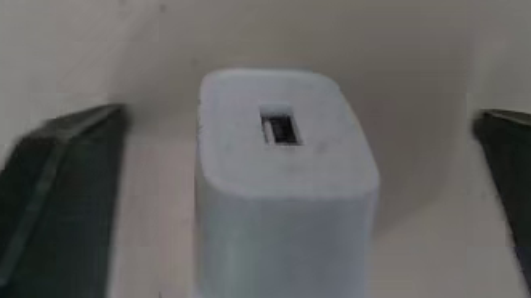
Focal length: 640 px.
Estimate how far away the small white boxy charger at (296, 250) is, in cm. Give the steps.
Real size ≈ 2.3 cm
Opposite edges: (192, 245), (367, 254)
Size in pixels = √((367 - 192)² + (254 - 245)²) = 175 px
Depth = focal length × real size / size in pixels = 640 × 2.3 / 175 = 8.4 cm
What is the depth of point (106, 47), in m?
0.103
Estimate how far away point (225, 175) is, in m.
0.081
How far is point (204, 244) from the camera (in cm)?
8.3
